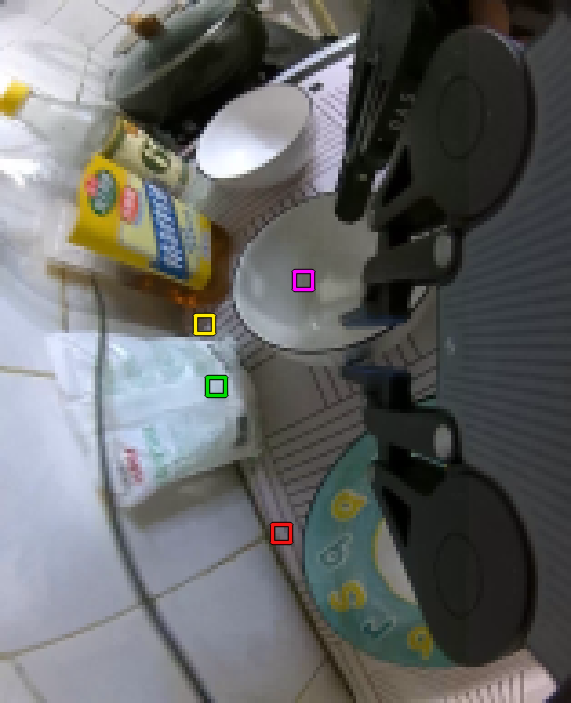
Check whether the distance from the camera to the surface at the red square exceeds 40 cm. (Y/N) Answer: N
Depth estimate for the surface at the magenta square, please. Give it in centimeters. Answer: 18.7
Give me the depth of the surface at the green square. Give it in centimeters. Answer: 21.1
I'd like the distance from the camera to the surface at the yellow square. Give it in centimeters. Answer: 30.5
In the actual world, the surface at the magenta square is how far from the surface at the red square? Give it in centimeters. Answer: 20.3
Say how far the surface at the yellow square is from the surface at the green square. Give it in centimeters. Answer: 10.8
